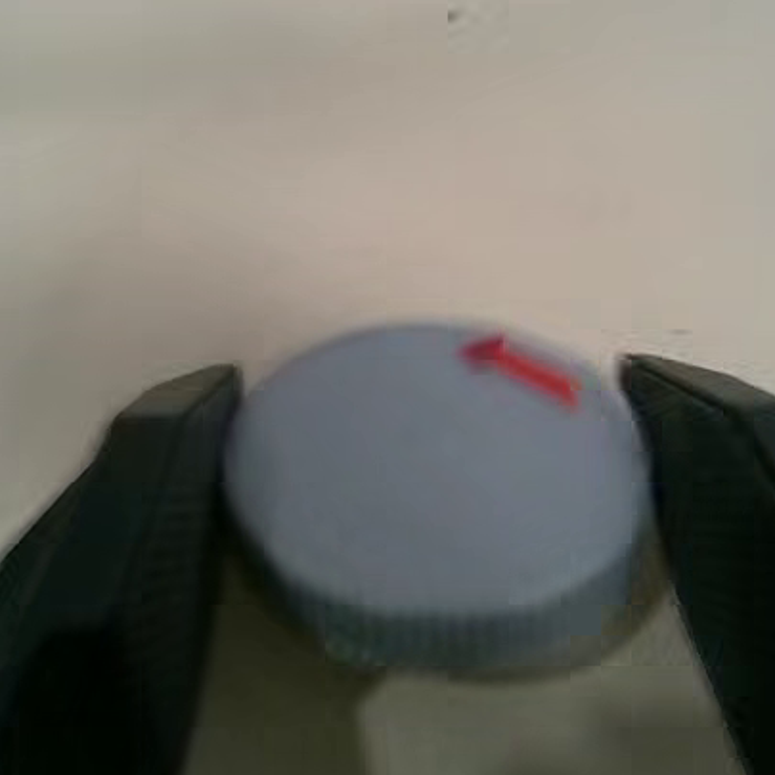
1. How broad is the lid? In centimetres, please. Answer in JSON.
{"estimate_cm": 4.6}
